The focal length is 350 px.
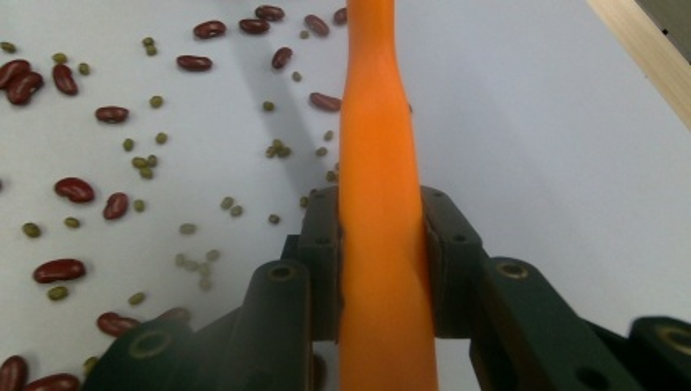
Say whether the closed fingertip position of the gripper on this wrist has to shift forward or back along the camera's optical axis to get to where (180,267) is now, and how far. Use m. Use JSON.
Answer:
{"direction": "forward", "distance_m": 0.024}

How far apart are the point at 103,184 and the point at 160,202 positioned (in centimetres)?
2.4

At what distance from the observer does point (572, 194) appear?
0.628ft

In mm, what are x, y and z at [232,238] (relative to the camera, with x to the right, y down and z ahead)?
(-46, 17, 145)

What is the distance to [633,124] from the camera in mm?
223

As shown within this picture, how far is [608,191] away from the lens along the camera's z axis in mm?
197

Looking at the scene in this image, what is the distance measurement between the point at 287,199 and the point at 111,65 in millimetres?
105

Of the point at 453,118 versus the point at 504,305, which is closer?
the point at 504,305

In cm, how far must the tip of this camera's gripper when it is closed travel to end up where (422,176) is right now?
7.3

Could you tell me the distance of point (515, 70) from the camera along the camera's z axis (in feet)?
0.723

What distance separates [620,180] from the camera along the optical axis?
7.98 inches

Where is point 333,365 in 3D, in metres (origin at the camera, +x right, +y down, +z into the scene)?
(-0.004, 0.062, 0.128)

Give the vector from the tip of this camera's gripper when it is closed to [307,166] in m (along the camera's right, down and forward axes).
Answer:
(-0.026, -0.022, 0.053)

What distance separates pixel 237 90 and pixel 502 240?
0.149m

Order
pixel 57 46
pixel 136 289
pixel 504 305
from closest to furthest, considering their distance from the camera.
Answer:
pixel 504 305
pixel 136 289
pixel 57 46

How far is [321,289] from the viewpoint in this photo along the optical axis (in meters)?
0.076

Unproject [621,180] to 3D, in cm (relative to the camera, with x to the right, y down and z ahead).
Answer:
(16.1, -0.9, 20.3)

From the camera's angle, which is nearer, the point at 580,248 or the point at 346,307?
the point at 346,307

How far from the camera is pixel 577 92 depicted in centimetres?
22.4

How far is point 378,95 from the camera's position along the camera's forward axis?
0.273 ft

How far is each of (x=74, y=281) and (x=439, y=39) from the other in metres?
0.221

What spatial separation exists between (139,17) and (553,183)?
0.234m

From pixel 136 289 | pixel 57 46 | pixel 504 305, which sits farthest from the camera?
pixel 57 46

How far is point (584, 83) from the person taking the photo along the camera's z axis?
0.229 metres

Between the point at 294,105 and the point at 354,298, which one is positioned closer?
the point at 354,298

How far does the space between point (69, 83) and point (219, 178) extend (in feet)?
0.255

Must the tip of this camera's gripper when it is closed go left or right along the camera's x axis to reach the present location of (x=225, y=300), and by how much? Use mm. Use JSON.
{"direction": "left", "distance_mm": 54}
